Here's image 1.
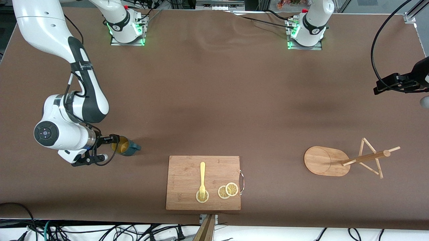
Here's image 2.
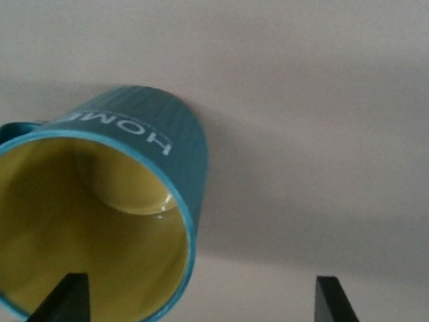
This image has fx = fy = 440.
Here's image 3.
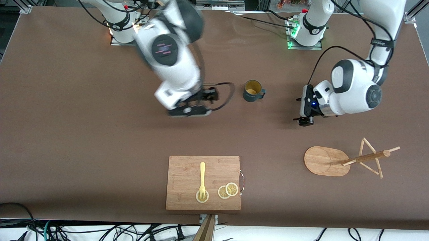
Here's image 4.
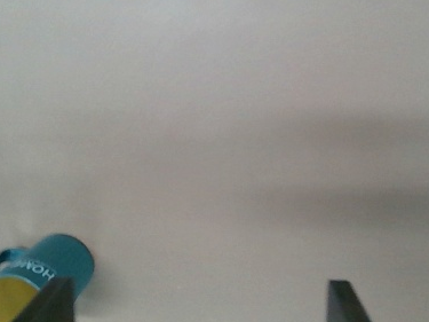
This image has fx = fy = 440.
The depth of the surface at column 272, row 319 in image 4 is 510 mm.
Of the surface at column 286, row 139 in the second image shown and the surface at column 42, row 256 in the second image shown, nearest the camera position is the surface at column 42, row 256 in the second image shown.
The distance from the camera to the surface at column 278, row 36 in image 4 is 422 mm.
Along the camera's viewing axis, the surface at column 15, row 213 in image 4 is 537 mm out.
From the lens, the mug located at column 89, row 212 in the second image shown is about 241 mm away.
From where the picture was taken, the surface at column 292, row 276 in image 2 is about 267 mm away.
